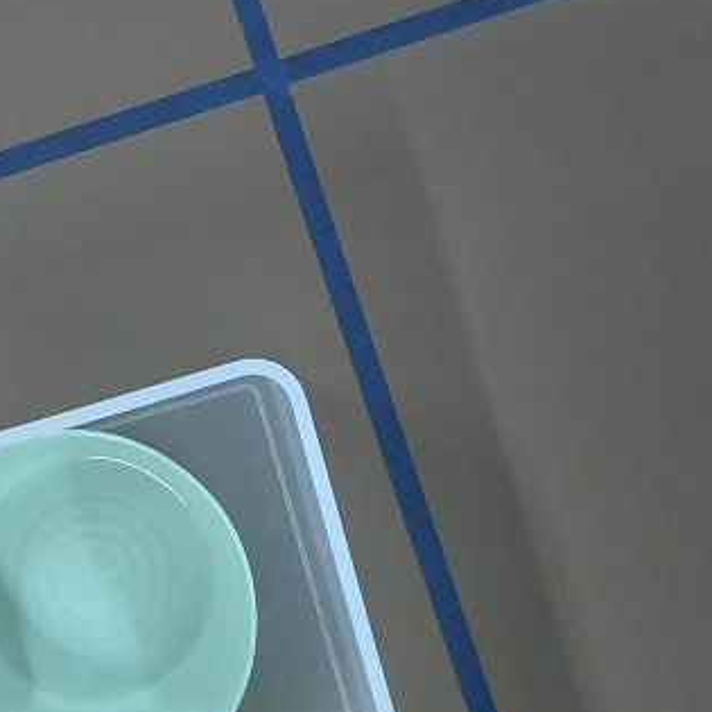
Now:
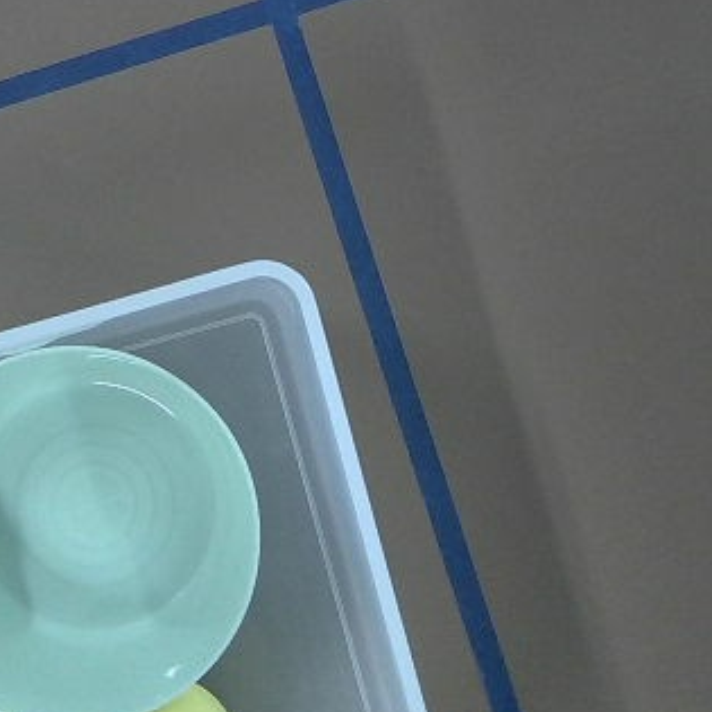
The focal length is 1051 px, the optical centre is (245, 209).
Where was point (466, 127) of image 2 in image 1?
[459, 195]
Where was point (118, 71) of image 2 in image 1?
[112, 142]
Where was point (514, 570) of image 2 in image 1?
[511, 638]
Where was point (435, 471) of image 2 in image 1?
[431, 539]
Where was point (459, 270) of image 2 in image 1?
[454, 338]
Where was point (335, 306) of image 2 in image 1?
[331, 378]
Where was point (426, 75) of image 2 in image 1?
[418, 143]
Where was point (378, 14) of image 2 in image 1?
[370, 83]
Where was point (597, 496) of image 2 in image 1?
[593, 562]
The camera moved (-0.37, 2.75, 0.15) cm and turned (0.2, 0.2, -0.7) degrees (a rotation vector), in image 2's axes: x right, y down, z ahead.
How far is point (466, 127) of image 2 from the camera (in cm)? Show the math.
Same point in image 1: (459, 195)
Lens distortion: small
Corrected for the turn = (459, 195) rotated by (-0.2, -0.2, 0.7) degrees = (455, 201)
Disparity in y = 201 - 127 = 74 px
Pixels from centre = 201 - 209 = -8 px
Depth = (focal length * move down - pixels from centre * move ahead) / disparity = (1051 * 2.75 - (-8) * 0.15) / 74 = (2890.25 - (-1.2)) / 74 = 2891.45 / 74 = 39.1 cm
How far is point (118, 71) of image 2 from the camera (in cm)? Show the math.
Same point in image 1: (112, 142)
Lens distortion: small
Corrected for the turn = (112, 142) rotated by (-0.2, -0.2, 0.7) degrees = (109, 144)
Disparity in y = 144 - 71 = 73 px
Pixels from centre = 144 - 209 = -65 px
Depth = (focal length * move down - pixels from centre * move ahead) / disparity = (1051 * 2.75 - (-65) * 0.15) / 73 = (2890.25 - (-9.75)) / 73 = 2900 / 73 = 39.7 cm
